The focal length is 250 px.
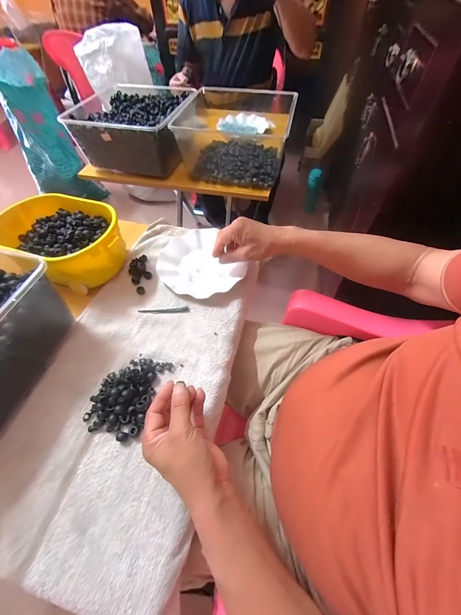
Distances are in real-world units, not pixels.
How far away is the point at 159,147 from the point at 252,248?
0.45 metres

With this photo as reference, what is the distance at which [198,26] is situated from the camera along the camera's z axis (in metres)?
0.96

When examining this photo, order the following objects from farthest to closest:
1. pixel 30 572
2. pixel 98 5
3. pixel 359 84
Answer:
pixel 98 5
pixel 359 84
pixel 30 572

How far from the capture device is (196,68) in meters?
1.13

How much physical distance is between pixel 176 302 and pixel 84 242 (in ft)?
0.66

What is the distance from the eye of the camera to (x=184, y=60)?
1102 mm

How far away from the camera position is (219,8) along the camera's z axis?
2.983ft

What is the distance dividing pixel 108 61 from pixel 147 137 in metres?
0.80

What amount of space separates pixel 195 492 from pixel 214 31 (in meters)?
1.44

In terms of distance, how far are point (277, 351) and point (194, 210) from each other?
107.8 centimetres

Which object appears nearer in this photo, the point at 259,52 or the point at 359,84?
the point at 359,84

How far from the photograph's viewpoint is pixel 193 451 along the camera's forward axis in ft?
0.86

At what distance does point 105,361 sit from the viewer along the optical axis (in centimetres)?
44.2

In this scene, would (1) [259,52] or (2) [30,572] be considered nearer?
(2) [30,572]

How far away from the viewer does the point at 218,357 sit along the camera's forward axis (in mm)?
410

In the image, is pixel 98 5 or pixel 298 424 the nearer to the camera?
pixel 298 424

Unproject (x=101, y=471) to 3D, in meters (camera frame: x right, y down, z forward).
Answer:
(-0.170, 0.216, 0.326)

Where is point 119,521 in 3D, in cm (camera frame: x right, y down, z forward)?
(-13.4, 25.9, 29.9)

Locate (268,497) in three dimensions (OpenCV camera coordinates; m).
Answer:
(0.054, 0.269, 0.351)

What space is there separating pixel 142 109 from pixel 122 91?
0.11 meters

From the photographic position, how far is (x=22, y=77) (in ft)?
3.85

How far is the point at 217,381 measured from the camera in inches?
15.31

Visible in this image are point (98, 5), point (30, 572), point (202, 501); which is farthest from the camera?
point (98, 5)
